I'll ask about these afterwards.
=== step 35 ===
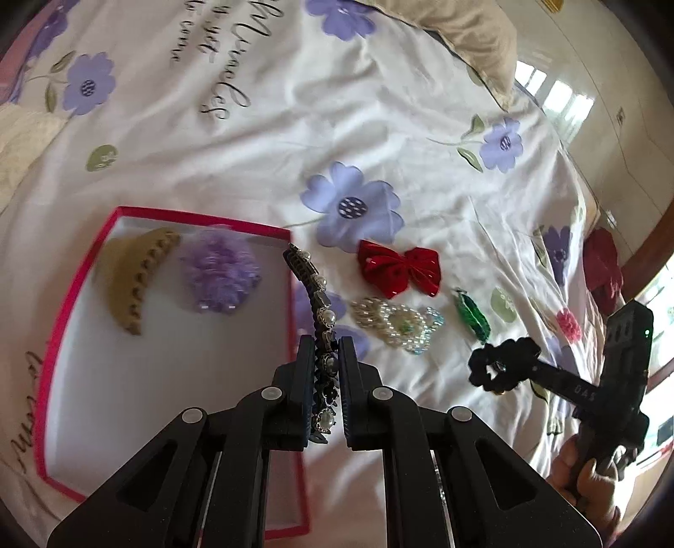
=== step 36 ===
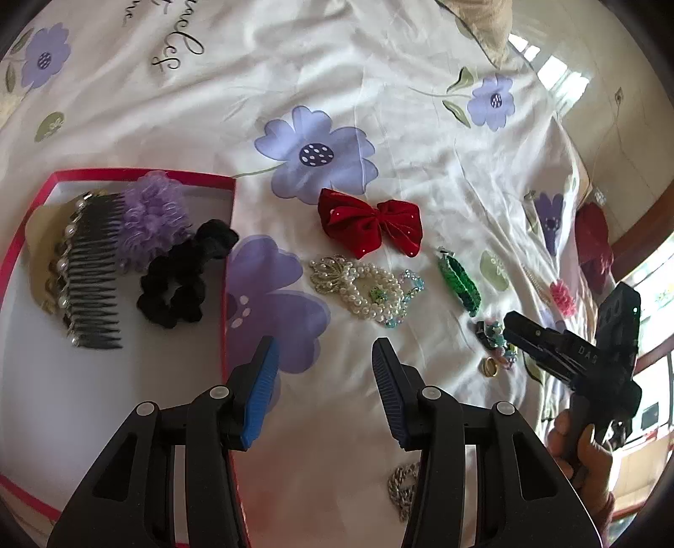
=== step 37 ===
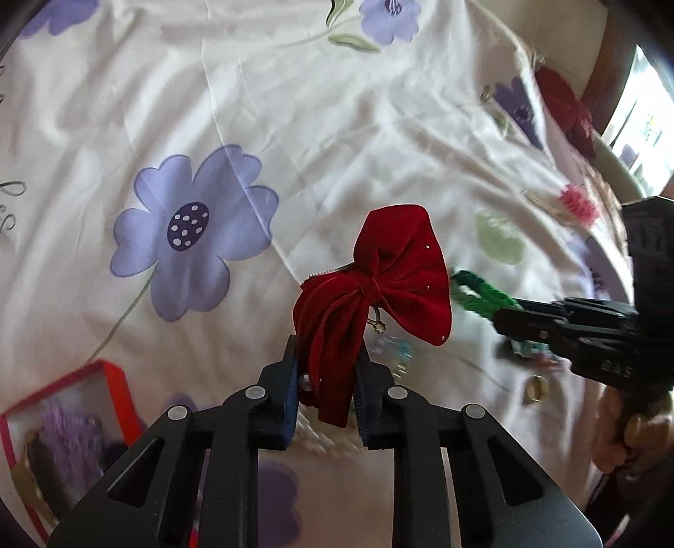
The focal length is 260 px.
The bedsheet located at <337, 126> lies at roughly 25.6 cm from the camera.
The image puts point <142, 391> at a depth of 14.2 cm.
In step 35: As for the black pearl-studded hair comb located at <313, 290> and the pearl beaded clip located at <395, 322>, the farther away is the pearl beaded clip.
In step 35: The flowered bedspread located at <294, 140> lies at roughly 36.1 cm from the camera.
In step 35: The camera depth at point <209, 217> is 25.0 cm.
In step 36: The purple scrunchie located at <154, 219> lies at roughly 15.8 cm from the camera.
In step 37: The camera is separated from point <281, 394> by 7.7 cm.
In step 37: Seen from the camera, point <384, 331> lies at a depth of 17.2 cm.
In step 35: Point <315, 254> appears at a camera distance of 32.2 cm.
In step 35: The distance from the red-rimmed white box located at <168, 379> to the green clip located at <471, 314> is 34.9 cm.
